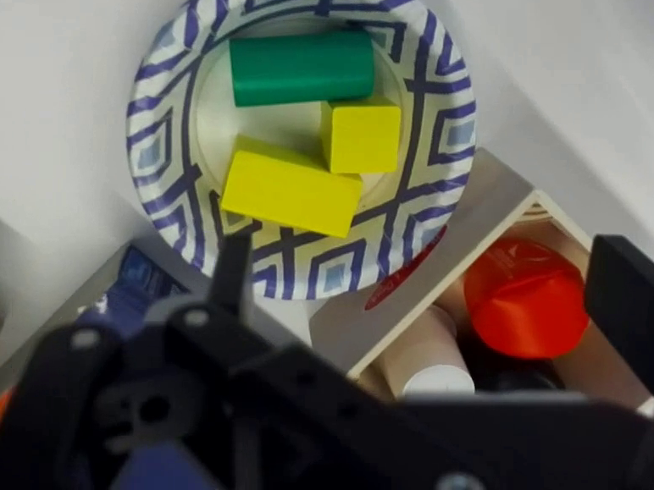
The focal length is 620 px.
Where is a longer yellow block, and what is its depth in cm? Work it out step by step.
Location: (292, 191)
Edges: (227, 171), (357, 206)
Size in pixels = sqrt((357 - 227)^2 + (206 - 171)^2) = 135 px
Real size ≈ 6.3 cm
Distance from the camera = focal length * real size / size in pixels = 620 * 6.3 / 135 = 28.9 cm
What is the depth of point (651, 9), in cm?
30.7
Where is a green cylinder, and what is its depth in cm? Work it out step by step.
Location: (302, 68)
Edges: (231, 73), (374, 63)
Size in pixels = sqrt((374 - 231)^2 + (73 - 63)^2) = 143 px
Real size ≈ 6.1 cm
Distance from the camera = focal length * real size / size in pixels = 620 * 6.1 / 143 = 26.4 cm
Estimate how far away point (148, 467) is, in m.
0.290
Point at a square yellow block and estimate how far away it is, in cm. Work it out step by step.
Location: (364, 138)
Edges: (322, 136), (400, 136)
Size in pixels = 400 - 322 = 78 px
Real size ≈ 3.5 cm
Distance from the camera = focal length * real size / size in pixels = 620 * 3.5 / 78 = 27.8 cm
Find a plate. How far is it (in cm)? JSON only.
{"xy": [153, 143], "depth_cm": 24.8}
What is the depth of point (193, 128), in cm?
28.3
